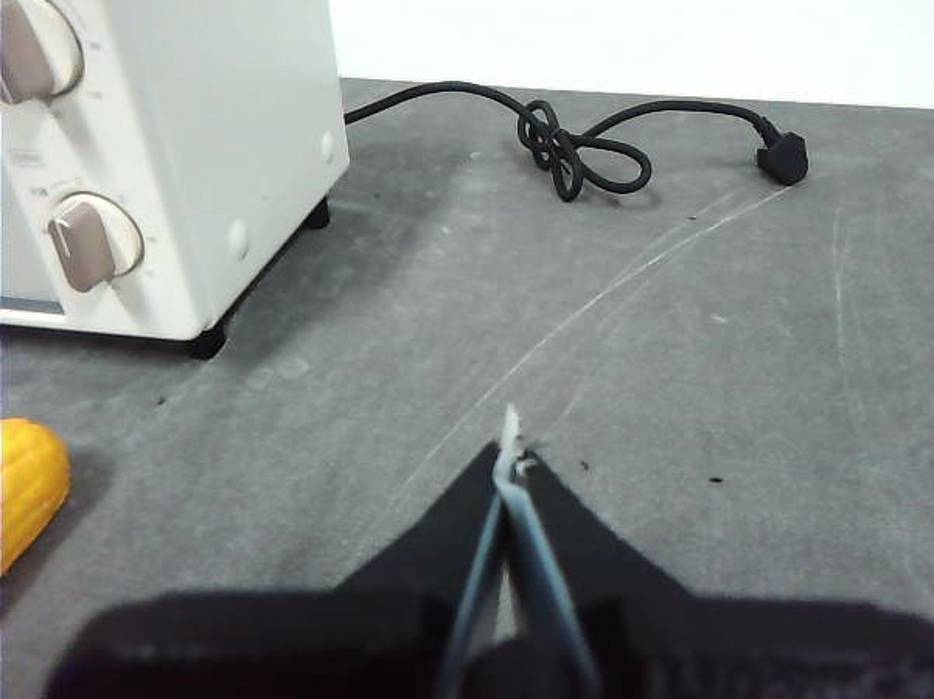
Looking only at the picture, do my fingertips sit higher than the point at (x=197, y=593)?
yes
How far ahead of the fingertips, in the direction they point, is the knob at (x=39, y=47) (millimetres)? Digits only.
136
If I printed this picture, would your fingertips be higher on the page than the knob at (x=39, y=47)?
no
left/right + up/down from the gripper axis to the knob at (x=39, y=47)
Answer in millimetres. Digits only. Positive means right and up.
[-156, 74]
